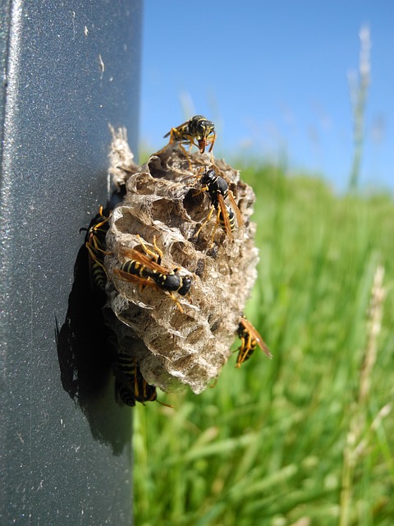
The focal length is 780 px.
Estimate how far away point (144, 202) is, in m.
0.17
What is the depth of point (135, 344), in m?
0.17
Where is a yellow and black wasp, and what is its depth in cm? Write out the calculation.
Location: (98, 249)
Edges: (97, 289), (100, 206)
Span in pixels = √((100 − 97)² + (289 − 206)²) = 83 px
Physical span ≈ 1.7 cm
Distance from the camera = focal length × physical span ÷ span in pixels = 780 × 1.7 ÷ 83 = 16.0 cm
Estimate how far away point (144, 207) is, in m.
0.17
